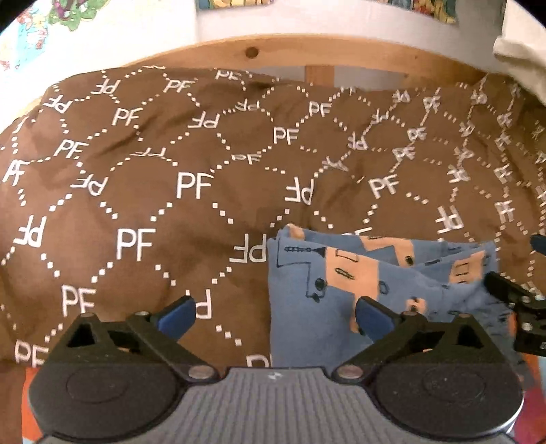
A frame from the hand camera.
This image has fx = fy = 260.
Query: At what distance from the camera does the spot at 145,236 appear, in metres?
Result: Its depth is about 0.182 m.
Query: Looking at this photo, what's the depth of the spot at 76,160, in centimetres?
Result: The depth is 18.0 cm.
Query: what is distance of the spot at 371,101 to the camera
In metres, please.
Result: I'd estimate 0.329 m.
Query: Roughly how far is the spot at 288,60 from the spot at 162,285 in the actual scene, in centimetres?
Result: approx 35.4 cm
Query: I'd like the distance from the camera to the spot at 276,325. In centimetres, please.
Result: It's about 14.9 cm away.
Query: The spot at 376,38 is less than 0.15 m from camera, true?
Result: no
